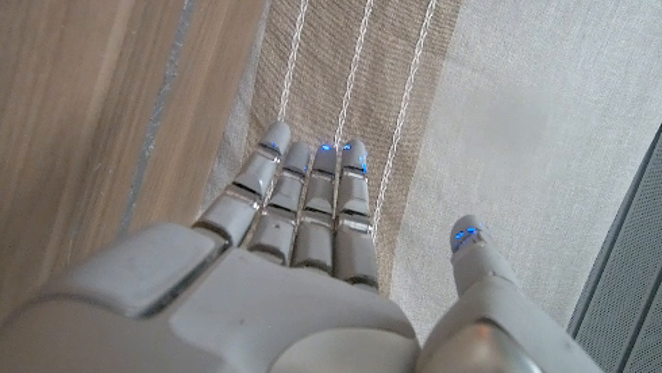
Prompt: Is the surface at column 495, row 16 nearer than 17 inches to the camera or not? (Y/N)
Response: N.

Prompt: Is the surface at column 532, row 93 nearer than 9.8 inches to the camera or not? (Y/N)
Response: N.

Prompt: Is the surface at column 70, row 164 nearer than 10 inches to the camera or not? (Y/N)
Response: Y.

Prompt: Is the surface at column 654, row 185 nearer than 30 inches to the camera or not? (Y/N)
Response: N.

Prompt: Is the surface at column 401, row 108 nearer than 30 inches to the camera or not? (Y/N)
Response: Y.

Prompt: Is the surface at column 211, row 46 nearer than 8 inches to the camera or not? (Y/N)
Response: N.

